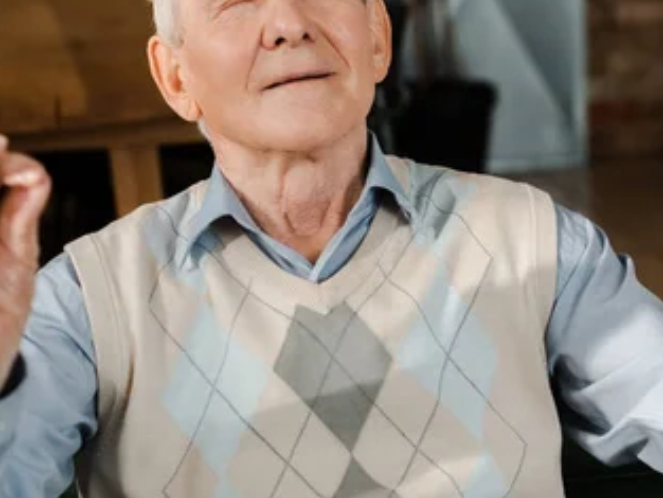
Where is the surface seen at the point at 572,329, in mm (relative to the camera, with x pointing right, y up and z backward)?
(227, -76, -1683)

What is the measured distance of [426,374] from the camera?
162 cm

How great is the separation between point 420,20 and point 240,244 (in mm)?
4521

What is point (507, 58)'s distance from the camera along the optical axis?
20.1 feet

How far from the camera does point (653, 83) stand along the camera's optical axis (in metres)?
6.43

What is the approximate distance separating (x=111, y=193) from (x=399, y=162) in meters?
2.30

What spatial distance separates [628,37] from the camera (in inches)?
251

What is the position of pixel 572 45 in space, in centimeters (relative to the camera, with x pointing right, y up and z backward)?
(82, 69, -610)

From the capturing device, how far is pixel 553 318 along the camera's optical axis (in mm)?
1688

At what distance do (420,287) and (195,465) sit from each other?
0.26 meters

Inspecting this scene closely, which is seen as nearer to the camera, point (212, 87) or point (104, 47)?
point (212, 87)

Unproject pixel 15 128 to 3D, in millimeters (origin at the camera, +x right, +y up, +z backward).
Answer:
(-516, 198, -2985)

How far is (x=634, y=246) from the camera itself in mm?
5147

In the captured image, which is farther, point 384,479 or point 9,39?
point 9,39

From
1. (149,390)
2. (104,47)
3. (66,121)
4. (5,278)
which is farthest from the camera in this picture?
(104,47)

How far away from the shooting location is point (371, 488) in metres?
1.60

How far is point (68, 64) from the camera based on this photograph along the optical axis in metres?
3.40

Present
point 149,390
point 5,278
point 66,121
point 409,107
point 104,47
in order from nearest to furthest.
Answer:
point 5,278 < point 149,390 < point 66,121 < point 104,47 < point 409,107

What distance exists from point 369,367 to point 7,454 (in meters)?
0.36

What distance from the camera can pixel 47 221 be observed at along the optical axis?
15.3ft

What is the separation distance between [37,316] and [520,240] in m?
0.45

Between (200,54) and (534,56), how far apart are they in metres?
4.57
